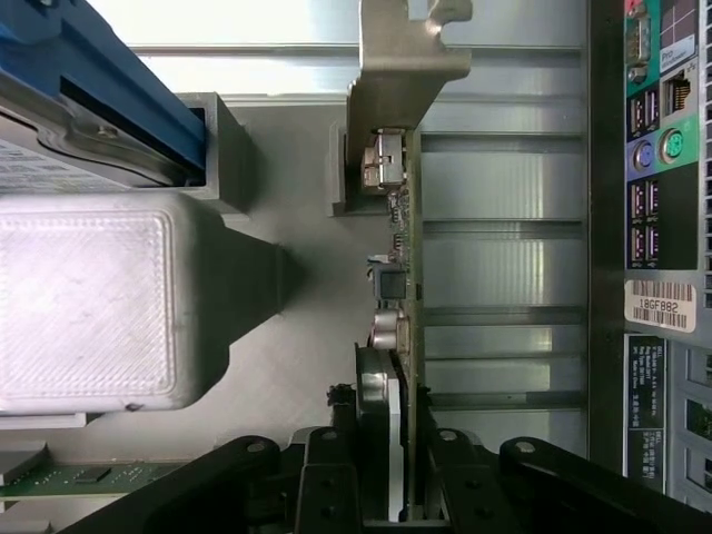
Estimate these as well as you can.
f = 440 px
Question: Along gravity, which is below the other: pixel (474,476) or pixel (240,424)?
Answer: Pixel (240,424).

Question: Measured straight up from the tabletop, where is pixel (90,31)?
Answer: 10.8cm.

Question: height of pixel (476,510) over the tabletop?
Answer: 12.3cm.

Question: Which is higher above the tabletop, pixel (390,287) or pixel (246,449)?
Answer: Pixel (246,449).

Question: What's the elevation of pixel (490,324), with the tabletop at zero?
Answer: 0.0cm.

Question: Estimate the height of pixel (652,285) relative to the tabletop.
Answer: 3.5cm.

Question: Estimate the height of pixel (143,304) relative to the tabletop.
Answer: 14.3cm.

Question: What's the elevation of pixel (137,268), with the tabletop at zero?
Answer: 14.3cm.

